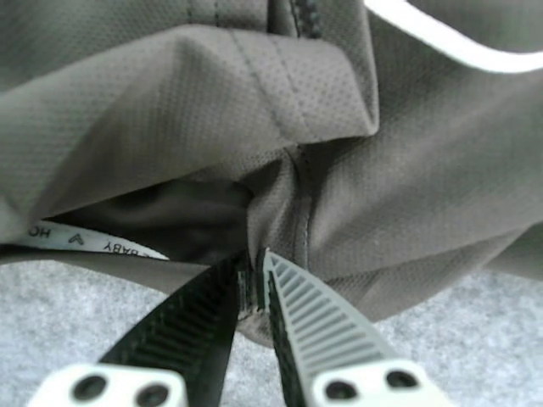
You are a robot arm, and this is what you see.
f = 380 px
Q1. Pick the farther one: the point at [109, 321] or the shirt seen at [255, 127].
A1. the point at [109, 321]

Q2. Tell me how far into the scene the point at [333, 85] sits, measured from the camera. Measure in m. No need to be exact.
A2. 0.08 metres

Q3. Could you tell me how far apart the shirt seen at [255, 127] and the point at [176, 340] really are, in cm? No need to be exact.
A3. 5 centimetres

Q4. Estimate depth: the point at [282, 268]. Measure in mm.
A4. 116 millimetres

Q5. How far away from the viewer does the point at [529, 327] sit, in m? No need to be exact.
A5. 0.14 metres

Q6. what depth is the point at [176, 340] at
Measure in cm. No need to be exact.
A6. 9 centimetres

